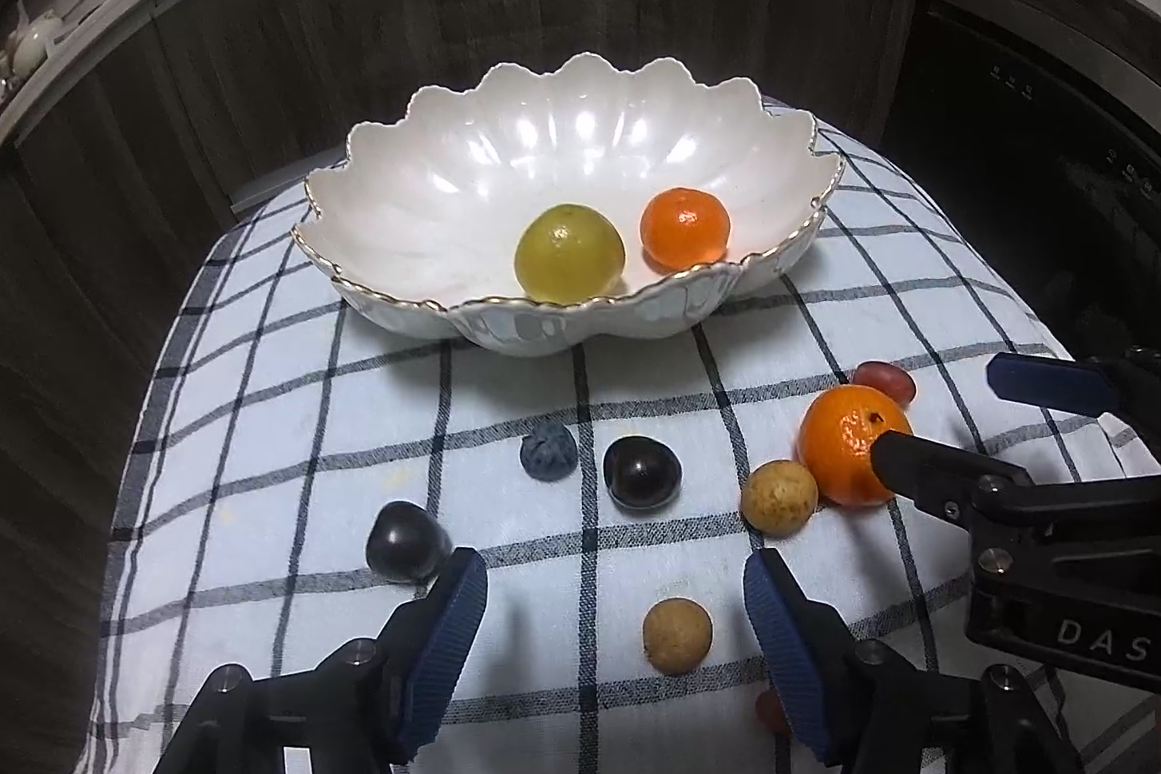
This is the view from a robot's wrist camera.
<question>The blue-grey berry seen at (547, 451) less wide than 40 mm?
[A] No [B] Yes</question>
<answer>B</answer>
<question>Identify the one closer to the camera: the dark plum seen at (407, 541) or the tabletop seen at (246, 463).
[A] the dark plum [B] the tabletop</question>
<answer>A</answer>
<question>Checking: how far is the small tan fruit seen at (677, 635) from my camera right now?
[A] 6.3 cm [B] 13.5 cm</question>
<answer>B</answer>
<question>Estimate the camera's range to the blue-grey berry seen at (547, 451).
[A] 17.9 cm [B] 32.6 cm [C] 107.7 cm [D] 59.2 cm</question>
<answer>A</answer>
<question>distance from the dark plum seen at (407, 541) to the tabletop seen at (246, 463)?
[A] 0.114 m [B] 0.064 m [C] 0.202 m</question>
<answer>A</answer>
